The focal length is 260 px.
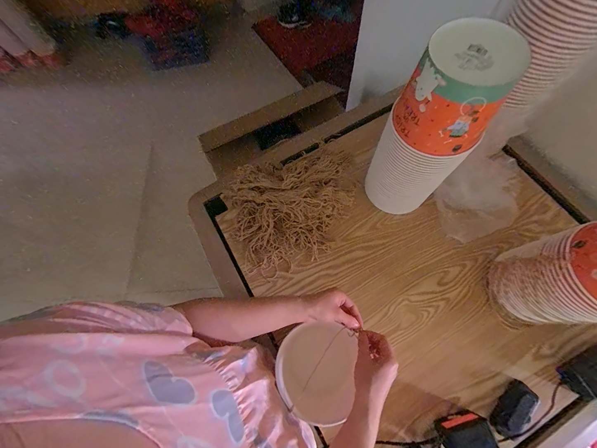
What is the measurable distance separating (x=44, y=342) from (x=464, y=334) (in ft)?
2.281

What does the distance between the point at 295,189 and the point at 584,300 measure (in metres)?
0.567

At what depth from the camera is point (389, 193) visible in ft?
2.095

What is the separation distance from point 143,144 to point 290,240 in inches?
14.79

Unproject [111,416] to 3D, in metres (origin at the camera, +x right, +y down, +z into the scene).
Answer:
(-0.145, 0.149, 0.201)

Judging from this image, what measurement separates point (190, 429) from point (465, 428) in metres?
0.509

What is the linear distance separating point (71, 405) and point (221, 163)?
610 millimetres

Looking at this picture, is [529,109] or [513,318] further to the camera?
[513,318]

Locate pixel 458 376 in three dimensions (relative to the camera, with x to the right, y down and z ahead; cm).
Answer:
(34.1, 32.4, 55.4)

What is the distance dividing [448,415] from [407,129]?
562mm

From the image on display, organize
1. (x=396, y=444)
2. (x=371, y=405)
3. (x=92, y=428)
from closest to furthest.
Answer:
(x=92, y=428)
(x=371, y=405)
(x=396, y=444)

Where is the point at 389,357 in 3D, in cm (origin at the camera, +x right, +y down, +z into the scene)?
(14.5, 21.2, 41.3)

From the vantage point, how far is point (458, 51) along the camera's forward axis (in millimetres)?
361

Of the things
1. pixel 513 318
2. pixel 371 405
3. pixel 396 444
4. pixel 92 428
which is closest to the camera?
pixel 92 428

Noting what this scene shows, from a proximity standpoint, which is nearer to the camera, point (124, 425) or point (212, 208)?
point (124, 425)

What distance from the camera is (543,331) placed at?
0.568 meters

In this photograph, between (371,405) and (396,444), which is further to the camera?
(396,444)

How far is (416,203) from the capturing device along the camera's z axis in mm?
648

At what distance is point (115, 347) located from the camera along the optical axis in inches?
9.23

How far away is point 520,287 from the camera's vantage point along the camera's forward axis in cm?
51.8

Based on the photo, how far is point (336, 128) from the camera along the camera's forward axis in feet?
2.643

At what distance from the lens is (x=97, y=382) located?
20.7 cm

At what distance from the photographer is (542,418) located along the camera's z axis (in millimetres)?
505
